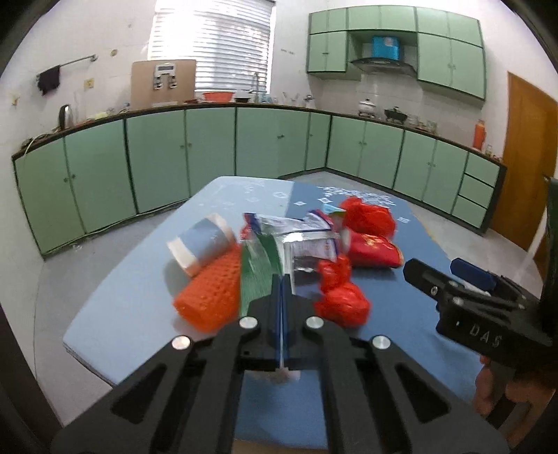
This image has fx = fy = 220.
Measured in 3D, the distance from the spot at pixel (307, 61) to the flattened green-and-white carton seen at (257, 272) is 3259 millimeters.
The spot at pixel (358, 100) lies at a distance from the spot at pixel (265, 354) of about 3228 millimeters.
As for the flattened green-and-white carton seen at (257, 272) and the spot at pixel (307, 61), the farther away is the spot at pixel (307, 61).
